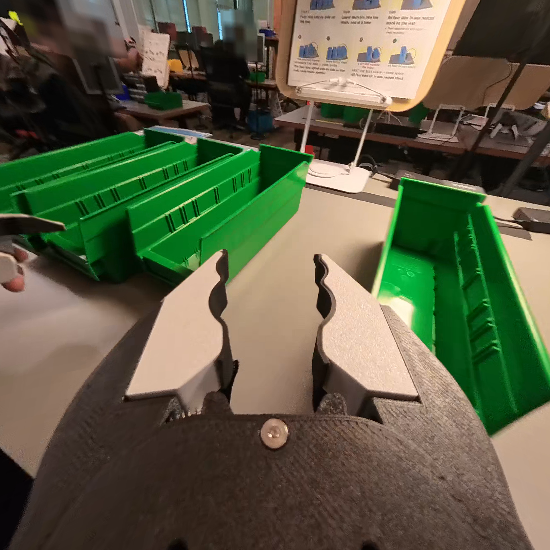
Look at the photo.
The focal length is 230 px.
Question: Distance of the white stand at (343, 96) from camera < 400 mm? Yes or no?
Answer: no

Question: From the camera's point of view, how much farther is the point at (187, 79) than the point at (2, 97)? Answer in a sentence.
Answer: I'd say 1668 mm.

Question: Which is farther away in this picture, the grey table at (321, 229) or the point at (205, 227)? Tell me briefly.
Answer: the grey table at (321, 229)

